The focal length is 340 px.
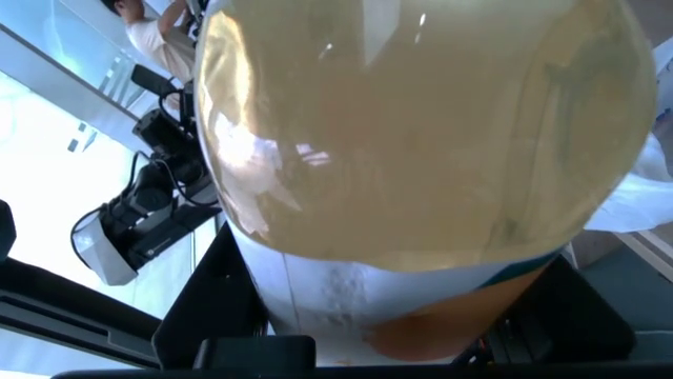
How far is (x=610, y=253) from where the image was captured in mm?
993

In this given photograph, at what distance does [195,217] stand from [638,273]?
113.5cm

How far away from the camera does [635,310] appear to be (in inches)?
35.27

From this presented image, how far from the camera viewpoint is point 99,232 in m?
0.524

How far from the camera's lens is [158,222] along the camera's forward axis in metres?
0.539

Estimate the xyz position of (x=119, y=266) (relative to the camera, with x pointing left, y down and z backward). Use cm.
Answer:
(34.8, 12.6, -54.4)

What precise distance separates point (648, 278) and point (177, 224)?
116.7cm

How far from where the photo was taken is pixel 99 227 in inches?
20.63

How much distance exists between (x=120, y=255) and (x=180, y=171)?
0.175 metres

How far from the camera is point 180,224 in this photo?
548 millimetres

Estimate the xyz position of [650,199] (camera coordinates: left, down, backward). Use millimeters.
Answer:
(-360, 13, -389)

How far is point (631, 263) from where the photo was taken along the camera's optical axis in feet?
3.112

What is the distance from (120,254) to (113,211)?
71 millimetres

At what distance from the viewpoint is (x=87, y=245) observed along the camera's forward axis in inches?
20.76

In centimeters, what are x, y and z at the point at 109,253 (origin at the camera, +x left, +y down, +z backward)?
(35.6, 10.2, -53.3)

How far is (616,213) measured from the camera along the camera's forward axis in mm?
412
